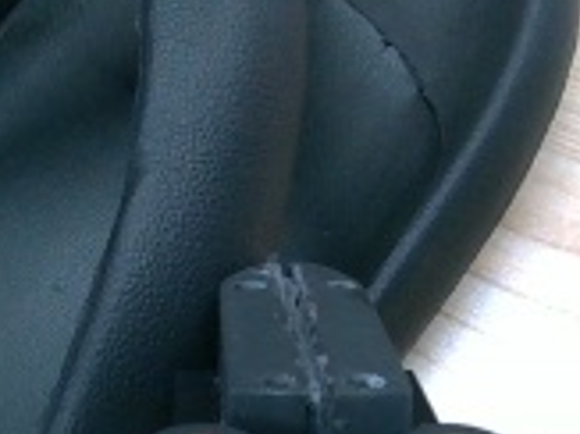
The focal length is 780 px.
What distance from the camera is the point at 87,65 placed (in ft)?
0.561

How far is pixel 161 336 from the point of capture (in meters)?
0.094

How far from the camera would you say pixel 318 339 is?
8.5 cm

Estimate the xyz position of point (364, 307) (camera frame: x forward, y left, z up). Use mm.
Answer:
(93, -9, -11)

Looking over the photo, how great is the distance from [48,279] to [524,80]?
9.6 centimetres

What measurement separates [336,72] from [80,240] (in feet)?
0.202

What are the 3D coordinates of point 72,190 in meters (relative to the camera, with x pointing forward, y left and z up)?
(0.160, 0.046, 0.006)

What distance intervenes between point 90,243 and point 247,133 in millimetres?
65

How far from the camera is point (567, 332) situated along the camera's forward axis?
14.1 cm

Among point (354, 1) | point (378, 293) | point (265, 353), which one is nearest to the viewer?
point (265, 353)

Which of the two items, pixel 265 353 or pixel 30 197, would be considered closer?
pixel 265 353

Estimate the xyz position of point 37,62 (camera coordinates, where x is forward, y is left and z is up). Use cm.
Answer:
(17.3, 5.7, 3.5)

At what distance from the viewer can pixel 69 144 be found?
0.164m

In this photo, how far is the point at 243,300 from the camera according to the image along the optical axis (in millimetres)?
94

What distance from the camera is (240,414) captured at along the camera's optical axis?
7.6cm

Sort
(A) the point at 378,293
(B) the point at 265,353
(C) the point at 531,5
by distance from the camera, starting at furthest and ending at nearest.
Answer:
(C) the point at 531,5 → (A) the point at 378,293 → (B) the point at 265,353

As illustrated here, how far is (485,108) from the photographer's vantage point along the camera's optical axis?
0.450 feet

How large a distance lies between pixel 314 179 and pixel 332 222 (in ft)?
0.036

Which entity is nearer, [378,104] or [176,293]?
[176,293]

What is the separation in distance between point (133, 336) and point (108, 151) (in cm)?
7.8

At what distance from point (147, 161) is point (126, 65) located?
7.9 centimetres

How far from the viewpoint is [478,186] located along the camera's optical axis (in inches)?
5.21

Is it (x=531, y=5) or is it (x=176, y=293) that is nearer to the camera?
(x=176, y=293)
